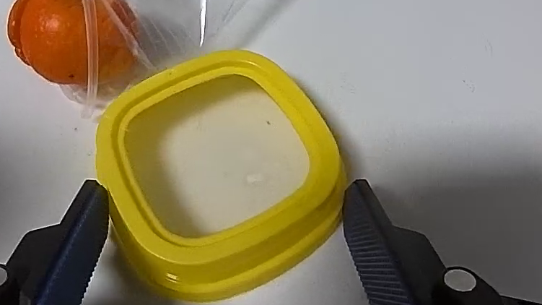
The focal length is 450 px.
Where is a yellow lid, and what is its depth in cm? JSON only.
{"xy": [220, 264], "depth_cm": 10.5}
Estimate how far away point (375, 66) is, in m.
0.157
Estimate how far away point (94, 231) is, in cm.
10.3
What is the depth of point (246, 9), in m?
0.179
